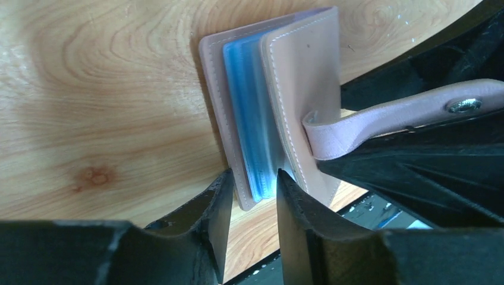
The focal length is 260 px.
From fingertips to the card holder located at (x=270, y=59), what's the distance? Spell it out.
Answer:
three inches
